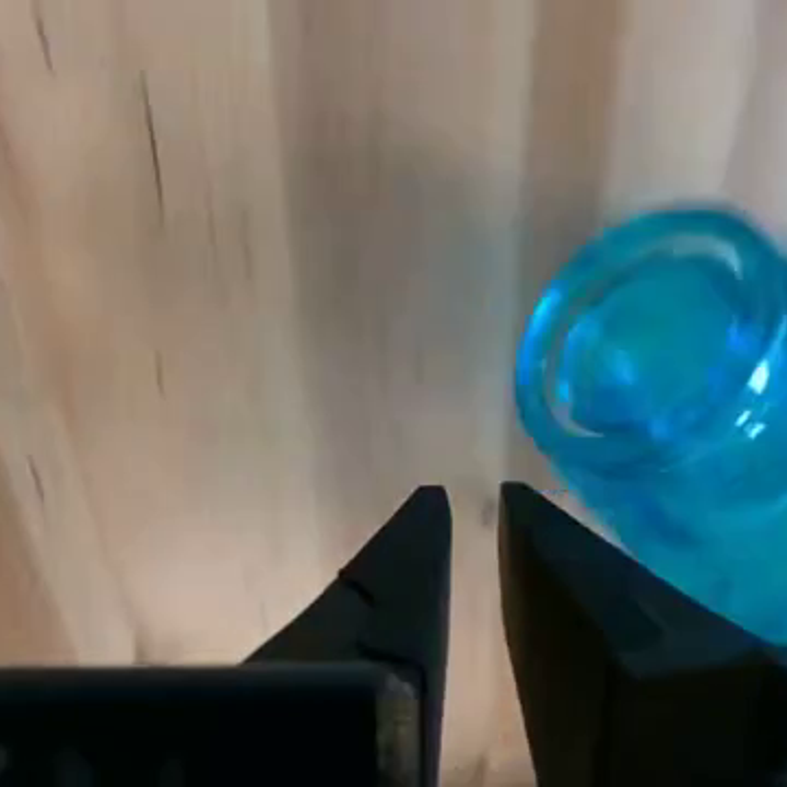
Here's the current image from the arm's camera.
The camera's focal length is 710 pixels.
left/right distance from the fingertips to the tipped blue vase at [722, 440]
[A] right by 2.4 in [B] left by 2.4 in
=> A
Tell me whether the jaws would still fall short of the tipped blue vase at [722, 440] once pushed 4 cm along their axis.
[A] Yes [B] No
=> A
